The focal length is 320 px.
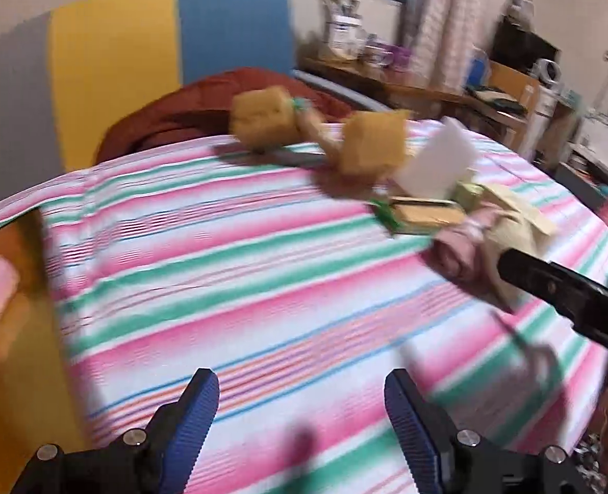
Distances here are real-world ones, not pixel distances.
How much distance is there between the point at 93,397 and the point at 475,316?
27.8 centimetres

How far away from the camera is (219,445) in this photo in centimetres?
13.5

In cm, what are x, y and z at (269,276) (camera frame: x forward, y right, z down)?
(23.7, -2.5, 2.2)

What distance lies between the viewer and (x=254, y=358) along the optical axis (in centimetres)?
18.0

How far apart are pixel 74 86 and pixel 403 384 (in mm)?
990

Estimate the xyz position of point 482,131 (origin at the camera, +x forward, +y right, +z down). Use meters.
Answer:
(1.688, 1.100, -0.756)

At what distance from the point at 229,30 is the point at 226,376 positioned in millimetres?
983

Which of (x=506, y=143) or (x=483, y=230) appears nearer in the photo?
(x=483, y=230)

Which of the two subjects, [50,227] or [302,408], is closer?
[302,408]

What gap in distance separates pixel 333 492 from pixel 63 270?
0.267 m

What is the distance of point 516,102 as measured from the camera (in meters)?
1.506

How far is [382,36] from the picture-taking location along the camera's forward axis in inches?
52.97

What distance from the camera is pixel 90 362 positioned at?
16.2 centimetres

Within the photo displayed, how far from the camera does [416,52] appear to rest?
4.454 feet

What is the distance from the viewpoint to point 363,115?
30.2cm

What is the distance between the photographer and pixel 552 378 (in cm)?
18.2

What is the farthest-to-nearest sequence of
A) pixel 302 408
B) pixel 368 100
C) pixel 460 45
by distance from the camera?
pixel 460 45
pixel 368 100
pixel 302 408
